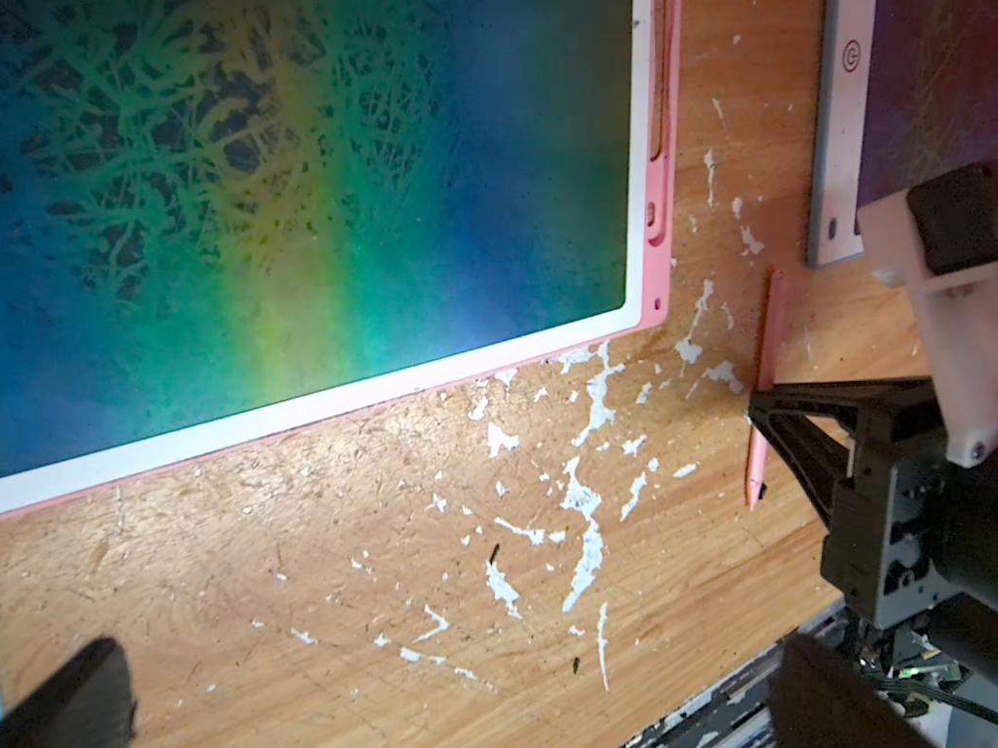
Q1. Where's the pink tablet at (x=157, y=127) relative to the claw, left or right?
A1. Should be left.

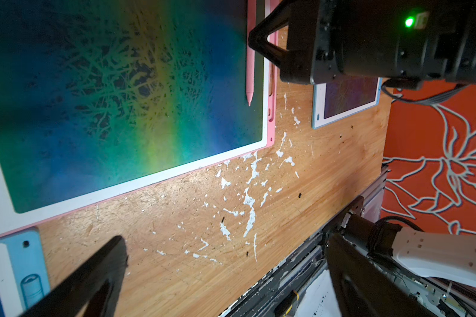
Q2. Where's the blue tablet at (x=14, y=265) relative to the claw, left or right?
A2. Should be left.

